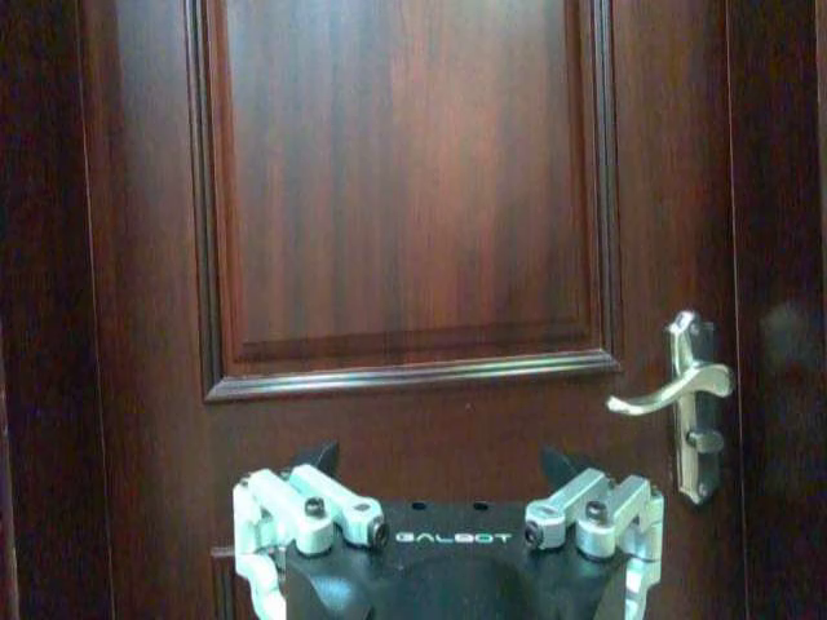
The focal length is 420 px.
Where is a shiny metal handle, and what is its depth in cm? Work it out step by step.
Location: (704, 377)
Edge pixels: (606, 403), (732, 375)
Size in pixels = √((732 - 606)² + (403 - 375)²) = 129 px
Physical size ≈ 11.3 cm
Depth = focal length × physical size / size in pixels = 420 × 11.3 / 129 = 36.8 cm
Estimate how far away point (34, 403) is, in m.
0.38
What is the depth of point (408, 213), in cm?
44.2
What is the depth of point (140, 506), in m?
0.45
